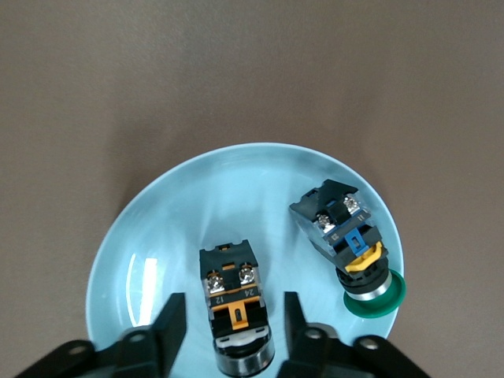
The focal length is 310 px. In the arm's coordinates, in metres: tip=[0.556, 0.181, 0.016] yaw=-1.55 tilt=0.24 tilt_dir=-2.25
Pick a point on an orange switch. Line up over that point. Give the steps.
Orange switch: pixel (235, 303)
Going straight down, the gripper lands at: (235, 307)
Gap right in the image ≈ -0.002 m
Gap up in the image ≈ 0.010 m
Image right, in the arm's axes = (cos(yaw), sin(yaw)) = (cos(-1.55), sin(-1.55)) = (0.021, -1.000)
Image up, in the arm's axes = (-sin(yaw), cos(yaw)) = (1.000, 0.021)
Move = gap right × image right + gap up × image up = -0.002 × (0.021, -1.000) + 0.010 × (1.000, 0.021) = (0.010, 0.002) m
Target = tip + move = (0.556, 0.181) + (0.010, 0.002) = (0.566, 0.183) m
Length of the move = √(0.010² + 0.002²) = 0.010 m
Lined up before the move (within 0.02 m)? 0.010 < 0.02, so yes
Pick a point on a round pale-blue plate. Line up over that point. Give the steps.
Round pale-blue plate: pixel (157, 235)
Going straight down, the gripper lands at: (235, 307)
Gap right in the image ≈ -0.040 m
Gap up in the image ≈ 0.036 m
Image right, in the arm's axes = (cos(yaw), sin(yaw)) = (cos(-1.55), sin(-1.55)) = (0.021, -1.000)
Image up, in the arm's axes = (-sin(yaw), cos(yaw)) = (1.000, 0.021)
Move = gap right × image right + gap up × image up = -0.040 × (0.021, -1.000) + 0.036 × (1.000, 0.021) = (0.035, 0.041) m
Target = tip + move = (0.556, 0.181) + (0.035, 0.041) = (0.591, 0.222) m
Length of the move = √(0.035² + 0.041²) = 0.054 m
Lined up before the move (within 0.02 m)? 0.054 ≥ 0.02, so no
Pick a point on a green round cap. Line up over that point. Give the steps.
Green round cap: pixel (376, 302)
Going straight down, the gripper lands at: (235, 307)
Gap right in the image ≈ 0.081 m
Gap up in the image ≈ -0.006 m
Image right, in the arm's axes = (cos(yaw), sin(yaw)) = (cos(-1.55), sin(-1.55)) = (0.021, -1.000)
Image up, in the arm's axes = (-sin(yaw), cos(yaw)) = (1.000, 0.021)
Move = gap right × image right + gap up × image up = 0.081 × (0.021, -1.000) + (-0.006) × (1.000, 0.021) = (-0.004, -0.081) m
Target = tip + move = (0.556, 0.181) + (-0.004, -0.081) = (0.552, 0.100) m
Length of the move = √((-0.004)² + (-0.081)²) = 0.081 m
Lined up before the move (within 0.02 m)? 0.081 ≥ 0.02, so no
